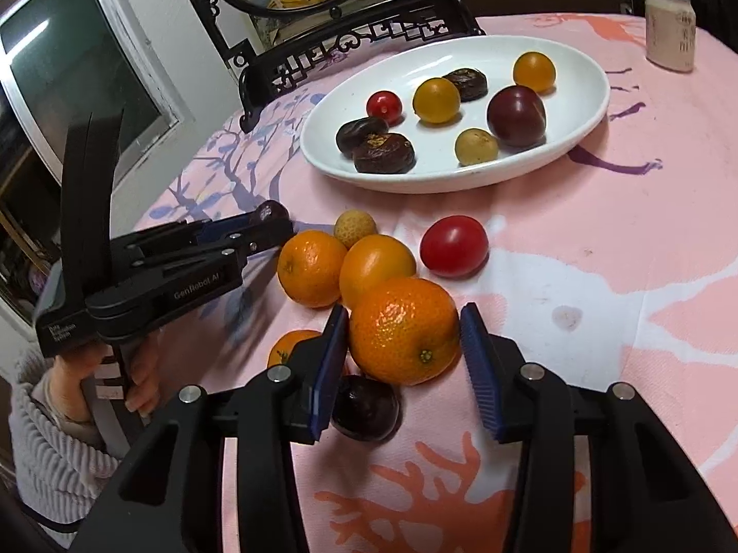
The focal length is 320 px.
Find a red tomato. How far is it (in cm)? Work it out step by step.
Location: (453, 245)
Opposite edges: (419, 247), (489, 247)
Apparent size = 489 − 419 = 70 px
Actual size ≈ 3.3 cm
Distance from the camera = focal length × actual size ÷ apparent size = 320 × 3.3 ÷ 70 = 15.1 cm
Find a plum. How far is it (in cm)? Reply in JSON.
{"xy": [515, 115], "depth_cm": 17.2}
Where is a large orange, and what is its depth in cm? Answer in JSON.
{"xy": [405, 337], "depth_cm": 10.6}
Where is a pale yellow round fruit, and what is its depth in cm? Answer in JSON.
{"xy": [353, 229], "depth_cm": 17.4}
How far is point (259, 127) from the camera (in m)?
0.41
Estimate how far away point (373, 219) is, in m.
0.18
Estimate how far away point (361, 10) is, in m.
0.38
